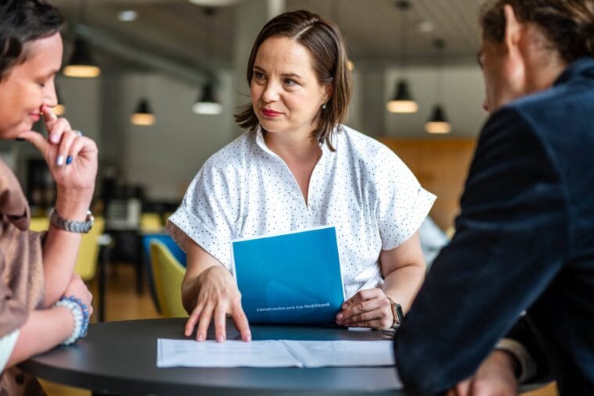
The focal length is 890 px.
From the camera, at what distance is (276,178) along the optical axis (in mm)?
2269

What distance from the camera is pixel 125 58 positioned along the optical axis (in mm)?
15911

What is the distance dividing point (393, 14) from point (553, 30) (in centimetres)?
1229

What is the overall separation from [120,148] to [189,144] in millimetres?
1543

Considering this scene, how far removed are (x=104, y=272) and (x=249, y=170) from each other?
17.3ft

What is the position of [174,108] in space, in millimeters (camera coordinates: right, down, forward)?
(-2734, -2003, 19722)

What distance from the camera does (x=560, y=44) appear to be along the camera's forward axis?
4.48ft

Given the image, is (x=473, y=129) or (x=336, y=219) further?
(x=473, y=129)

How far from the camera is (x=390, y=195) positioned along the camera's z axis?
2.26 m

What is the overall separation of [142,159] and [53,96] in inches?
730

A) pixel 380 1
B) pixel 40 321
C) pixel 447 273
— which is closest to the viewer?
pixel 447 273

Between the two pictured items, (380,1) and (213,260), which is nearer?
(213,260)

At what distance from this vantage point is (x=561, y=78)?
1315mm

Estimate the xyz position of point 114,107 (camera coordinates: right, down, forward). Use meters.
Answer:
(-4.04, -2.00, 19.53)

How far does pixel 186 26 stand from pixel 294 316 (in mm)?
12938

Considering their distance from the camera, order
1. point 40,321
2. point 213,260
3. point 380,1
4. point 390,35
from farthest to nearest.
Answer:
point 390,35 > point 380,1 > point 213,260 > point 40,321

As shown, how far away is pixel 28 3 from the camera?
1.50 metres

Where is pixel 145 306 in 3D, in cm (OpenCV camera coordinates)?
(-159, 114, 929)

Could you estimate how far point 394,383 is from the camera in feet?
4.38

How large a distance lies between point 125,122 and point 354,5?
27.9ft

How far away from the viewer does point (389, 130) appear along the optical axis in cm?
1840

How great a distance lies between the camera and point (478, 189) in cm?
126

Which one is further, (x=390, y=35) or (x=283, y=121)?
(x=390, y=35)
